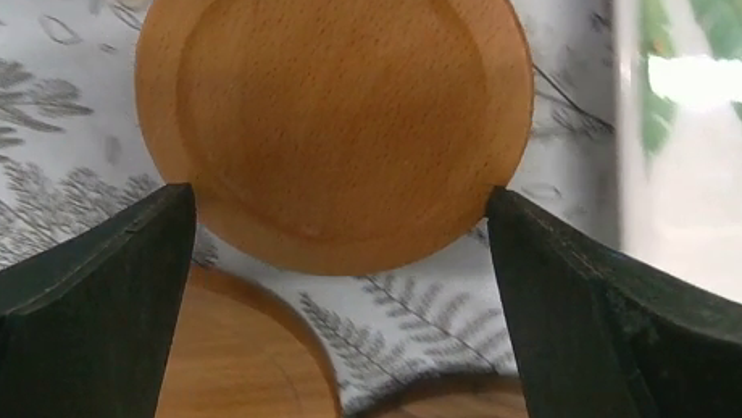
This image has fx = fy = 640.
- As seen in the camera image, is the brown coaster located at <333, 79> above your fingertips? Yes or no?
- yes
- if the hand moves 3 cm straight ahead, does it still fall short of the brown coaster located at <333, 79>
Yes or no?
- no
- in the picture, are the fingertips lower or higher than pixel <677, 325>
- higher
